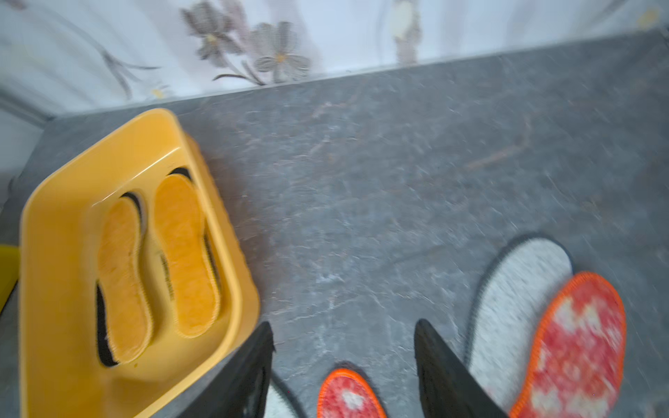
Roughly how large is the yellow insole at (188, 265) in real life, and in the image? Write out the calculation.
Real size ≈ 23.0 cm
Opposite edges: (168, 175), (203, 332)
Size in pixels = √((203 - 168)² + (332 - 175)²) = 161 px
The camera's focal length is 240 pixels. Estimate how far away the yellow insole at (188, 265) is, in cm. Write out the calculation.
Depth = focal length · real size / size in pixels = 240 · 23.0 / 161 = 34.3 cm
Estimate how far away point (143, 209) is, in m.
0.369
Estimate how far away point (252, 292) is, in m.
0.274
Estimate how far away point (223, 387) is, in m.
0.065
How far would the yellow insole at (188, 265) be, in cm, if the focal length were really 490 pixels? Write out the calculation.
Depth = focal length · real size / size in pixels = 490 · 23.0 / 161 = 70.0 cm
